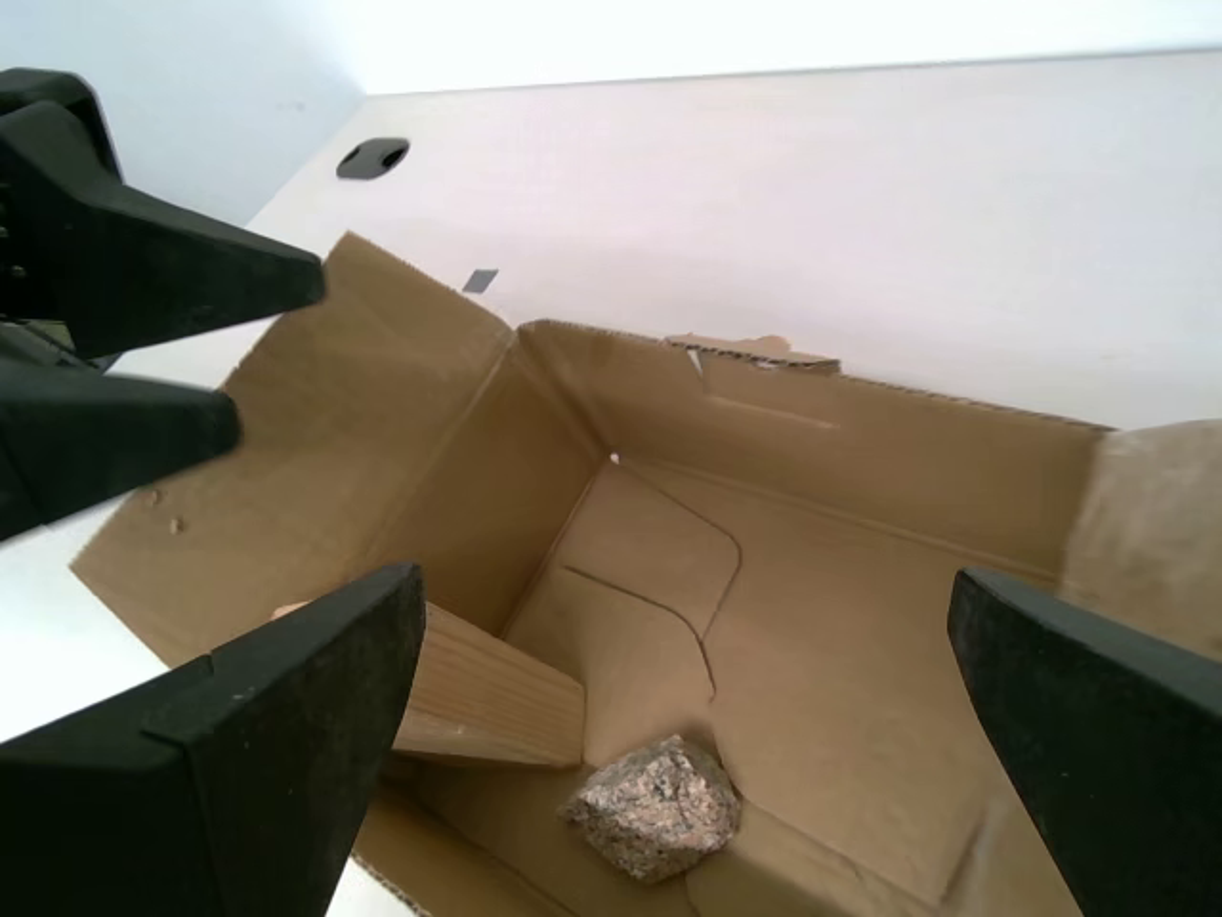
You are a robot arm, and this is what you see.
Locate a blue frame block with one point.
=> Not found
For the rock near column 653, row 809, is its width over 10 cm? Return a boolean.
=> False
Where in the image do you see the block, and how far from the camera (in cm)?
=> column 487, row 705, 25.8 cm
